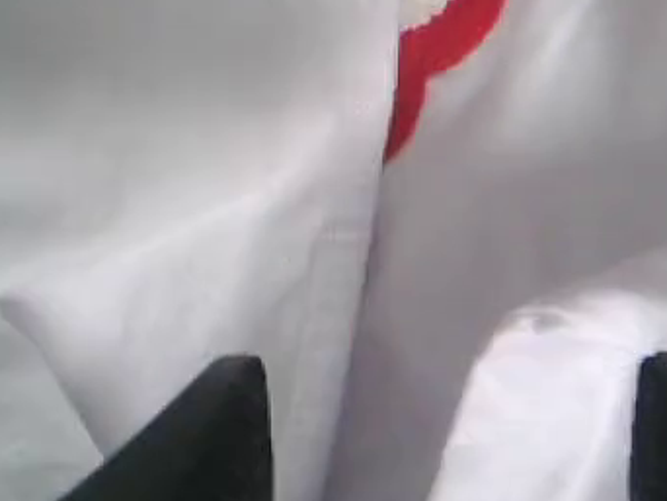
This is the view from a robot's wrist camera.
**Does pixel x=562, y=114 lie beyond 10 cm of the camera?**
Yes.

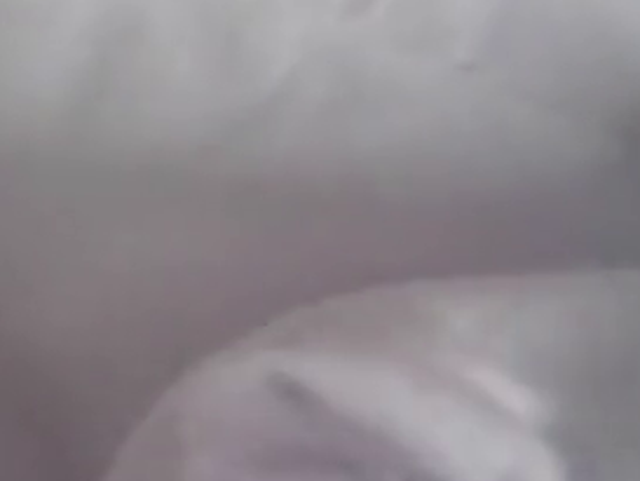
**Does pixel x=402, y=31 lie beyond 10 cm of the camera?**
Yes.

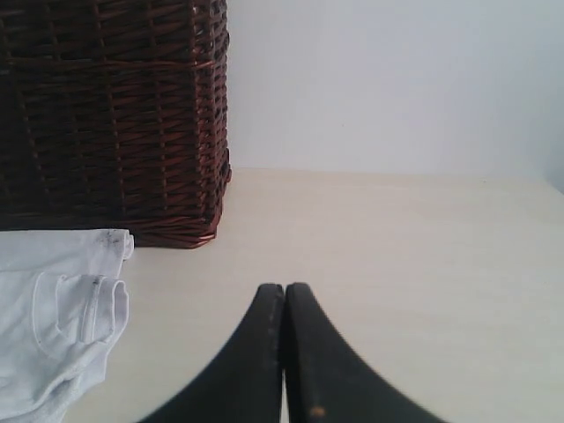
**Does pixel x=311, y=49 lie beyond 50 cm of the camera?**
Yes.

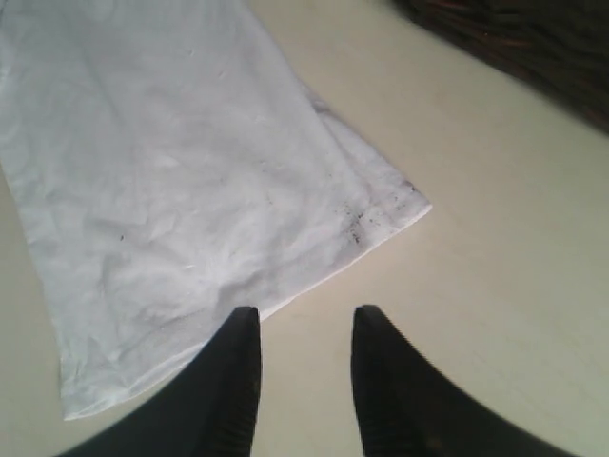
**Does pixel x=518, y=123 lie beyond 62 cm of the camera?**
No.

